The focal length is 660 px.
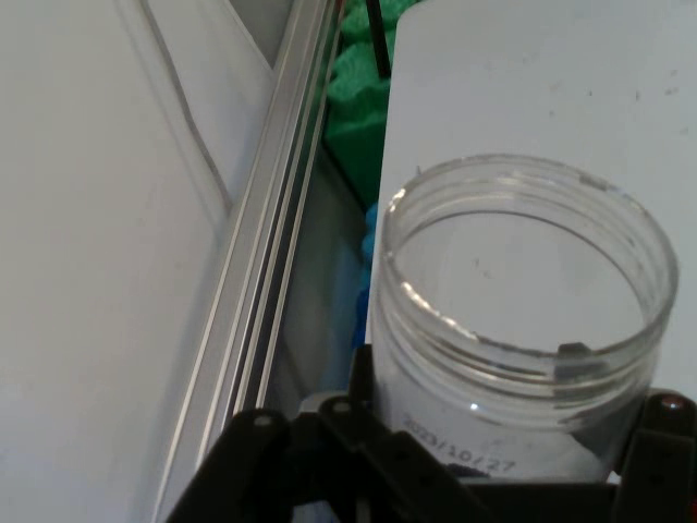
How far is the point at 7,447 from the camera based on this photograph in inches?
18.08

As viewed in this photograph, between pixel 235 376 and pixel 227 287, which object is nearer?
pixel 235 376

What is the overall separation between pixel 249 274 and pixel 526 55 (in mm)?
347

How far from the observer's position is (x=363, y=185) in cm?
96.2

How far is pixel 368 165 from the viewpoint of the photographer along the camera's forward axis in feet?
3.028

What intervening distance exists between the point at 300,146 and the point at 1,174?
14.07 inches

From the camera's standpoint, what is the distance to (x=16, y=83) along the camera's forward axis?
0.532m

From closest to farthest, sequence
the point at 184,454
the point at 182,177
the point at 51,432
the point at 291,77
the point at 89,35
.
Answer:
the point at 51,432 < the point at 184,454 < the point at 89,35 < the point at 182,177 < the point at 291,77

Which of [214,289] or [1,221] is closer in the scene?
[1,221]

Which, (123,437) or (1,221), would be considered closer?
(1,221)

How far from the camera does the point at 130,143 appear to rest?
0.640 metres

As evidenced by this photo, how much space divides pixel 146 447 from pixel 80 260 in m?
0.170

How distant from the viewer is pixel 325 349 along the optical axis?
2.943 feet

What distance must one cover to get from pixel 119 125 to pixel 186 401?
270mm

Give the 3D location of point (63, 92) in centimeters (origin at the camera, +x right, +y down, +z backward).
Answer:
(-24.7, -14.7, -57.6)

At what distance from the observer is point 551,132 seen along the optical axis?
57.1cm

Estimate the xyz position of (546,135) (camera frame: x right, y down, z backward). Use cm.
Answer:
(17.0, -10.9, -57.1)

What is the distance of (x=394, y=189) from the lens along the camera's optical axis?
2.022 ft

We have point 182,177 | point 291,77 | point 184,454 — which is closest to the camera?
point 184,454

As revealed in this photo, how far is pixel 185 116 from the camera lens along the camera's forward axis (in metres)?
0.730

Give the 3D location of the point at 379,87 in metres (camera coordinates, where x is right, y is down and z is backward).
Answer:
(0.039, -0.223, -0.845)

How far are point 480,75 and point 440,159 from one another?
0.115m

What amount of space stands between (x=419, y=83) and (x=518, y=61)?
105mm
